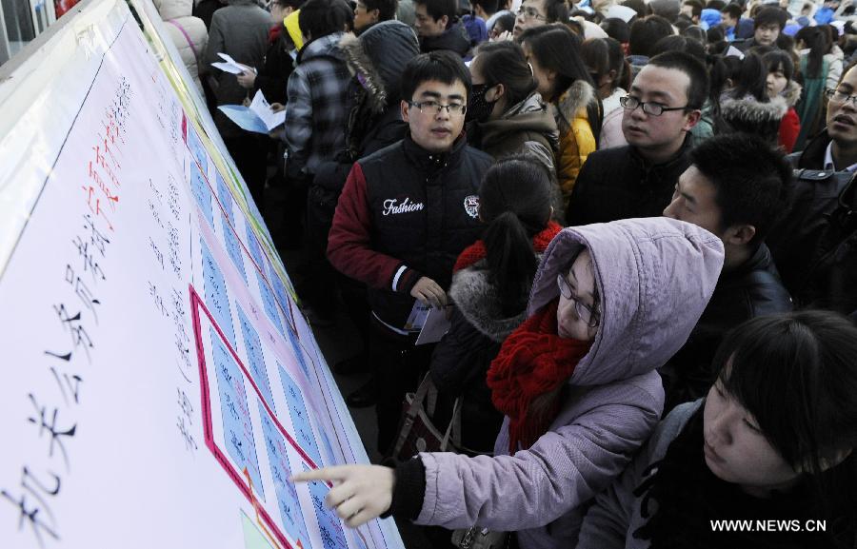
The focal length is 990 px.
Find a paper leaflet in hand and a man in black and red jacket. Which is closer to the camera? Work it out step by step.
Paper leaflet in hand: pixel (254, 115), depth: about 363.3 cm
Man in black and red jacket: pixel (410, 223), depth: about 231.4 cm
Comparison: 231.4 < 363.3
Closer to the camera: man in black and red jacket
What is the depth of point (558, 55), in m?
2.906
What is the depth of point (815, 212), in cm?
233.0
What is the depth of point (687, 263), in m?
1.516
